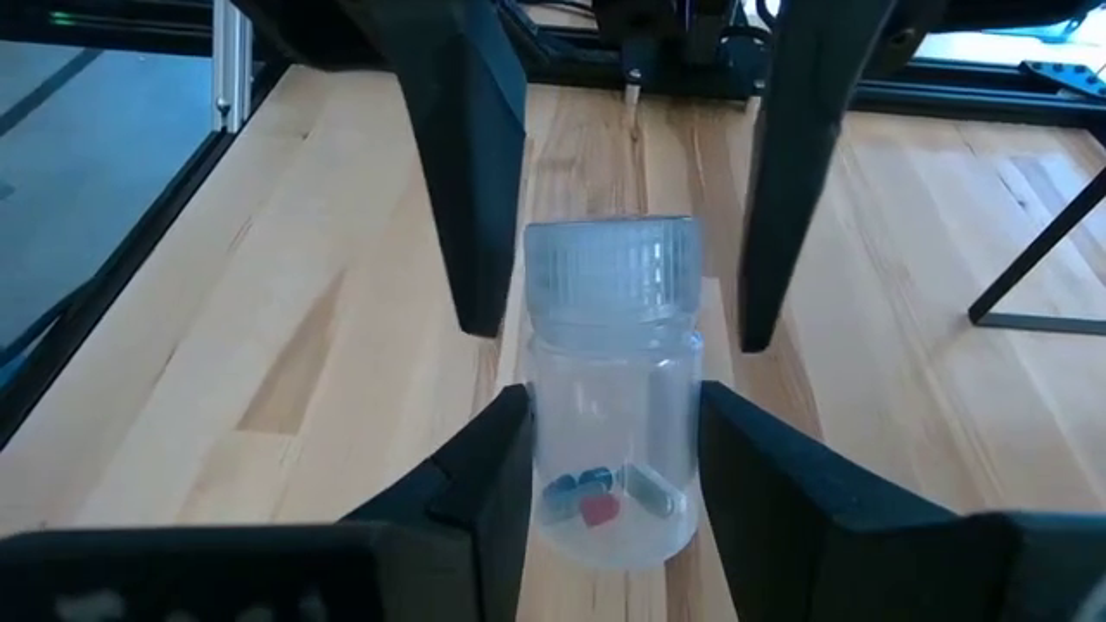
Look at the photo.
**Question:** Along the viewing direction, how far away is the cap? Measure in inches. Reply in plain English.
**Answer:** Somewhere near 3.7 inches.

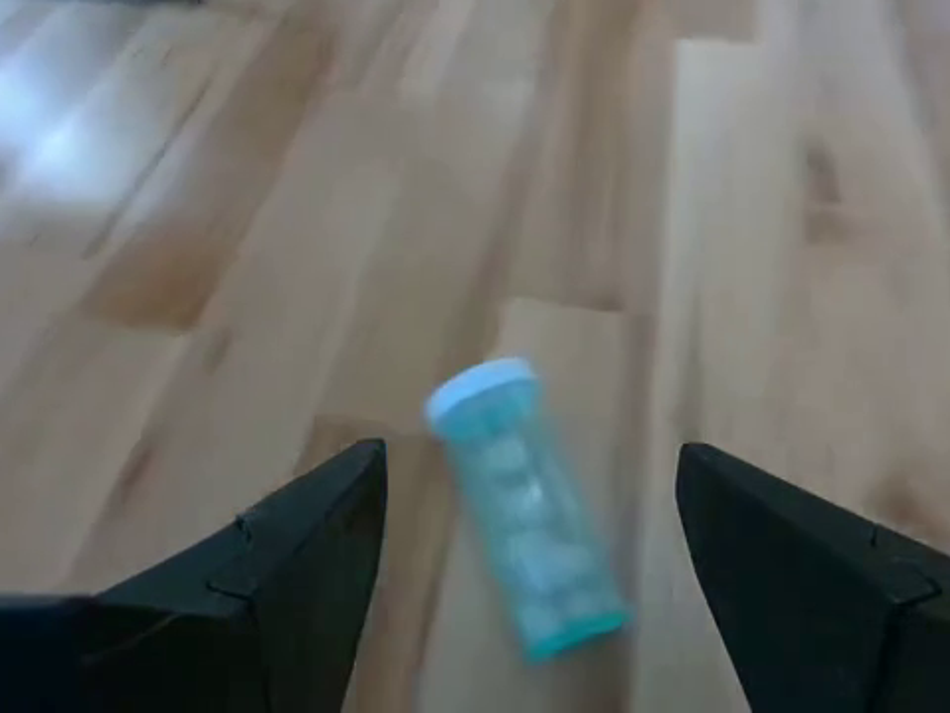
**Question:** Along the viewing direction, how far away is the green bottle? Measure in inches. Reply in plain English.
**Answer:** Somewhere near 5.7 inches.

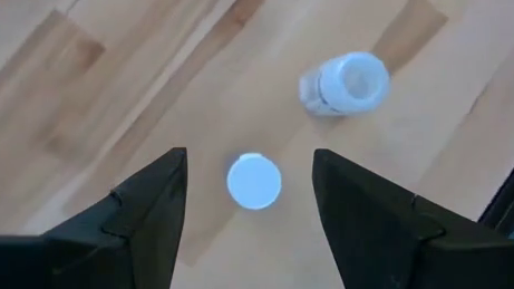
**Question:** Along the viewing direction, how far away is the white-capped bottle? Measure in inches. Reply in plain English.
**Answer:** Somewhere near 7.3 inches.

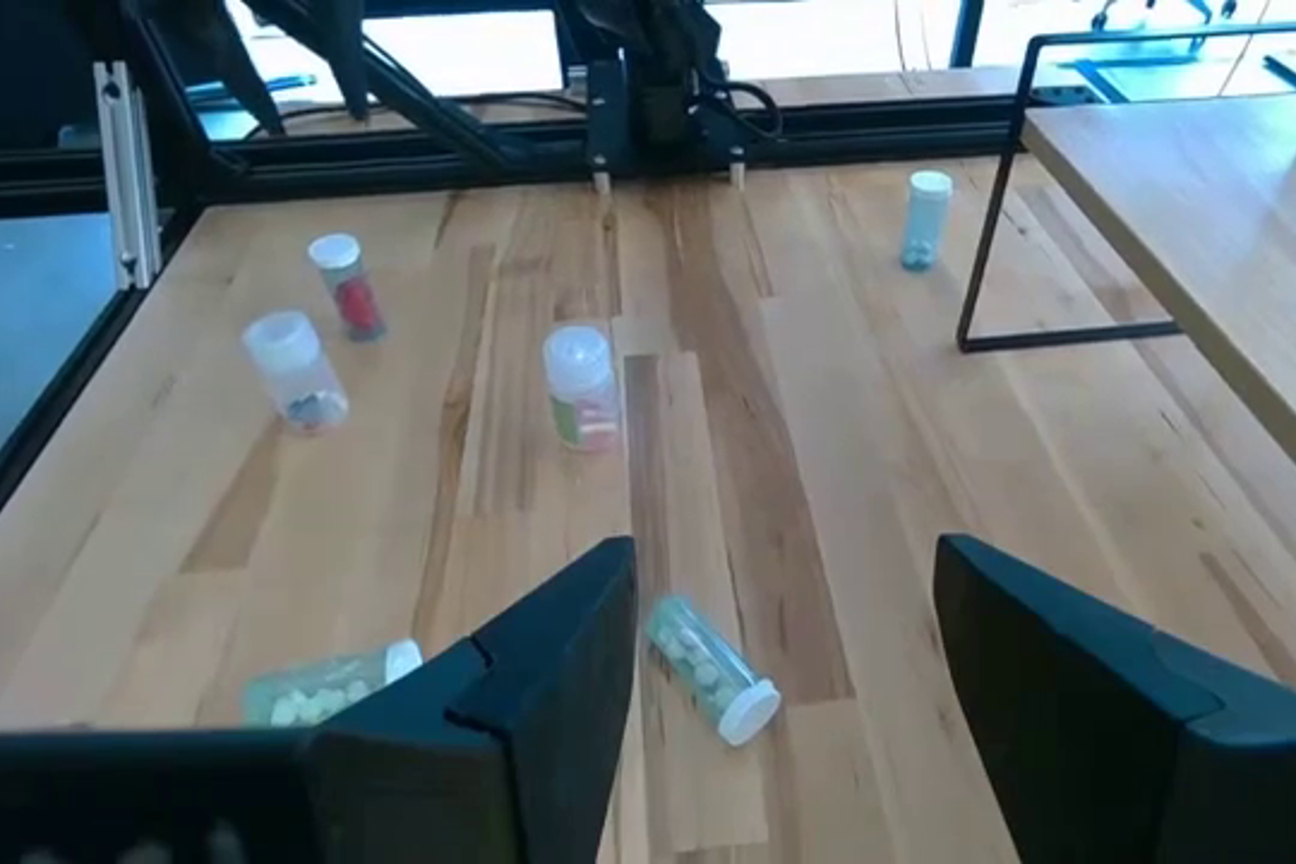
**Question:** Along the viewing direction, how far away is the green bottle located at (711, 666)? Measure in inches. Reply in plain English.
**Answer:** Somewhere near 12.3 inches.

